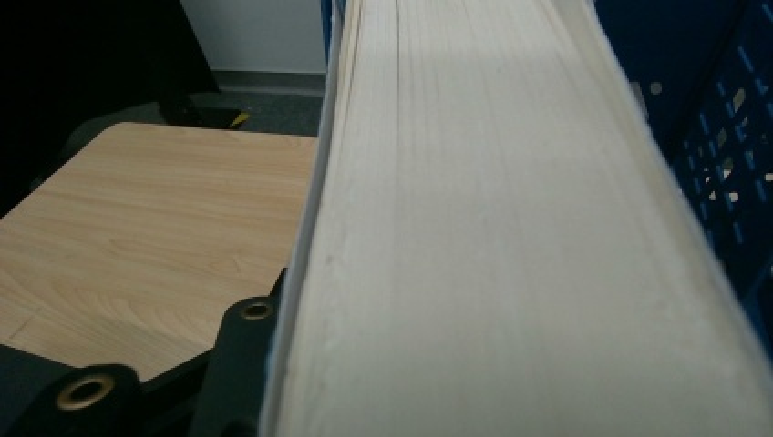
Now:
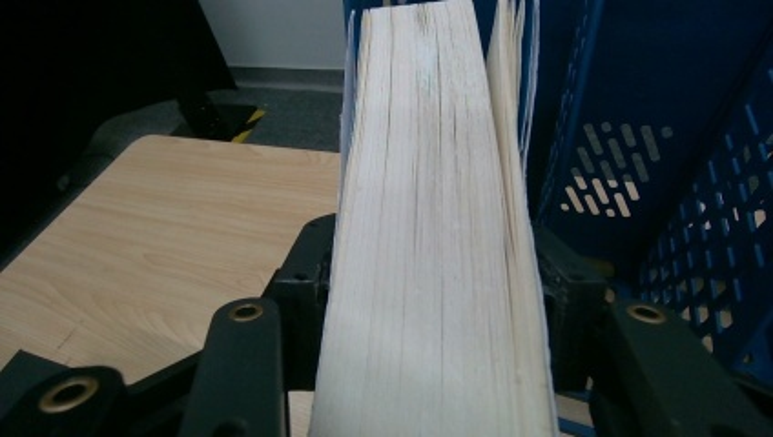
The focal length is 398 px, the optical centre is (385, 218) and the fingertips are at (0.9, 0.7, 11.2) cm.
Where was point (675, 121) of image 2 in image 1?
[665, 73]
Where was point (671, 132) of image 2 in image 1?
[661, 87]
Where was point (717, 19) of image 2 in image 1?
out of view
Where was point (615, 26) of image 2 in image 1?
out of view
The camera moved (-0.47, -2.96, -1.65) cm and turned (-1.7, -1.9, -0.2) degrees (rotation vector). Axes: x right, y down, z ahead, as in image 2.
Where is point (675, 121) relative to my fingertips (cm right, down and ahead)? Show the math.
Same point in image 1: (665, 73)
Lens distortion: small
Without the rotation = (665, 73) rotated by (1.7, 1.9, 0.2) degrees = (689, 57)
Disparity in y = 57 - 121 = -64 px
Pixels from centre = 57 - 218 = -161 px
Depth = (focal length * move down - pixels from centre * move ahead) / disparity = (398 * (-2.96) - (-161) * (-1.65)) / (-64) = (-1178.08 - 265.65) / (-64) = -1443.73 / (-64) = 22.6 cm
Right of the camera ~ 16.7 cm
Down from the camera ~ -5.6 cm
Offset = (right, down, depth) - fingertips = (16.7, -5.6, 22.6) - (0.9, 0.7, 11.2) = (15.8, -6.3, 11.4) cm
If I closed now, would that point be between the fingertips? no
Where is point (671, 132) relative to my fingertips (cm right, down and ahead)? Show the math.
Same point in image 1: (661, 87)
Lens distortion: small
Without the rotation = (661, 87) rotated by (1.7, 1.9, 0.2) degrees = (685, 71)
Disparity in y = 71 - 132 = -61 px
Pixels from centre = 71 - 218 = -147 px
Depth = (focal length * move down - pixels from centre * move ahead) / disparity = (398 * (-2.96) - (-147) * (-1.65)) / (-61) = (-1178.08 - 242.55) / (-61) = -1420.63 / (-61) = 23.3 cm
Right of the camera ~ 17.0 cm
Down from the camera ~ -5.1 cm
Offset = (right, down, depth) - fingertips = (17.0, -5.1, 23.3) - (0.9, 0.7, 11.2) = (16.1, -5.8, 12.1) cm
If I closed now, would that point be between the fingertips? no
